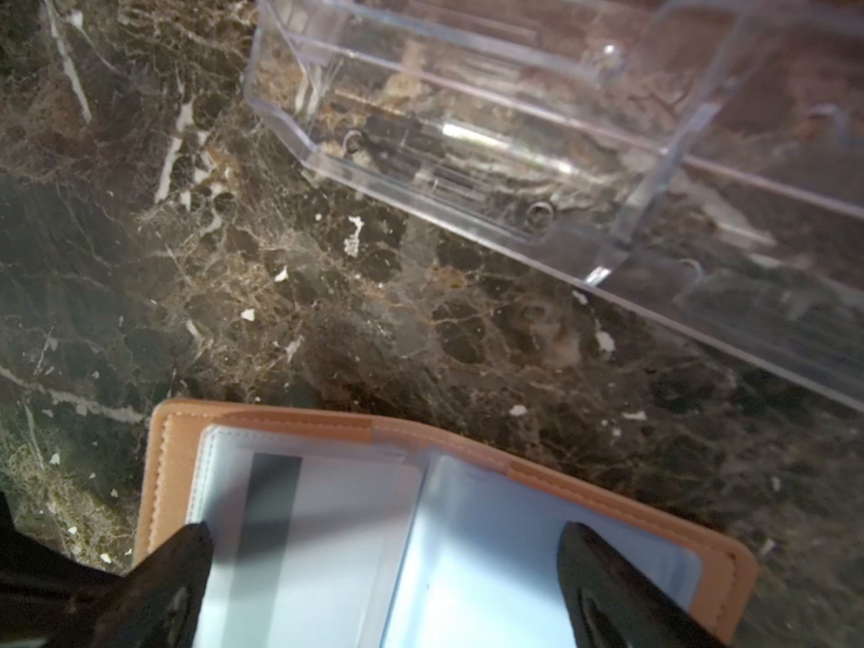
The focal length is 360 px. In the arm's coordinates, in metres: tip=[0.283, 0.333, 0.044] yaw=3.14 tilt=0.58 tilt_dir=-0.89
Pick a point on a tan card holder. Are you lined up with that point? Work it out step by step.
Tan card holder: pixel (707, 543)
Going straight down, the gripper lands at: (398, 513)
Offset right in the picture ~ 0.079 m
Offset up in the picture ~ 0.000 m
Picture right, in the arm's axes = (cos(yaw), sin(yaw)) = (cos(3.14), sin(3.14)) = (-1.000, 0.002)
Picture up, in the arm's axes = (-sin(yaw), cos(yaw)) = (-0.002, -1.000)
Move = offset right * picture right + offset up * picture up = 0.079 * (-1.000, 0.002) + 0.000 * (-0.002, -1.000) = (-0.079, 0.000) m
Target = tip + move = (0.283, 0.333) + (-0.079, 0.000) = (0.204, 0.333) m
Distance to move = sqrt((-0.079)**2 + 0.000**2) = 0.079 m
Lined up (within 0.02 m)? 0.079 >= 0.02, so no
